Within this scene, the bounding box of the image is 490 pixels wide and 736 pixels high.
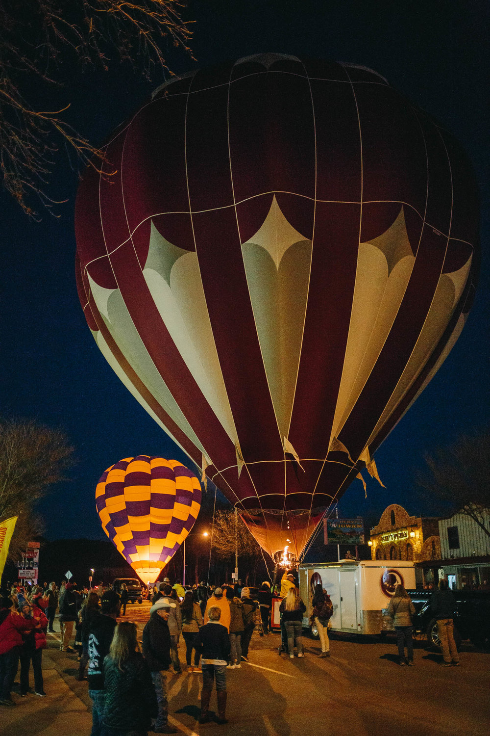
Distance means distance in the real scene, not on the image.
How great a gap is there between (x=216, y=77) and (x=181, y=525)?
23.2 metres

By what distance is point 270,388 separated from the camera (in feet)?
50.0

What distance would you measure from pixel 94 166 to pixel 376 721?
253 inches

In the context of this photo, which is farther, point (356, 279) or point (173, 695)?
point (356, 279)

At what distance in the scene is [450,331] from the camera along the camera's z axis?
58.4 ft

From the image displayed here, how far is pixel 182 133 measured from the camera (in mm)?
15242

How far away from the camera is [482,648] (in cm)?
1409

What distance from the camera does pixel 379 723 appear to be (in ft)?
22.8

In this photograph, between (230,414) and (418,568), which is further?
(418,568)

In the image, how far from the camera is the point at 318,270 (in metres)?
14.8

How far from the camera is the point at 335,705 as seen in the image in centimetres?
787

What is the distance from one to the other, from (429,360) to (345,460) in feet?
13.1

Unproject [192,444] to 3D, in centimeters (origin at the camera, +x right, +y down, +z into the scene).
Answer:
(-141, 208, 1728)

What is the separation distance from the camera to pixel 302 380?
15.2 metres

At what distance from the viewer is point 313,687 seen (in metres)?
9.13

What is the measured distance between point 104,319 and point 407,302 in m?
8.24

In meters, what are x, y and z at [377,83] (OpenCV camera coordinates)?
(3.30, -7.06, 15.85)

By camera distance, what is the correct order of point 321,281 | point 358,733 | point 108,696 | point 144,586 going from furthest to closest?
point 144,586
point 321,281
point 358,733
point 108,696

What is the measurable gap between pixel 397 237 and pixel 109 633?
38.9ft

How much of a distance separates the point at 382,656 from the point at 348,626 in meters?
2.66

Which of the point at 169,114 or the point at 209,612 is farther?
the point at 169,114

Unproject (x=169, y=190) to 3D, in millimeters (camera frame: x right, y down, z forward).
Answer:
(-1792, -4193, 15094)

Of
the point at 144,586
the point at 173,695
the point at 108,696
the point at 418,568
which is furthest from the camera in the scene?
the point at 144,586
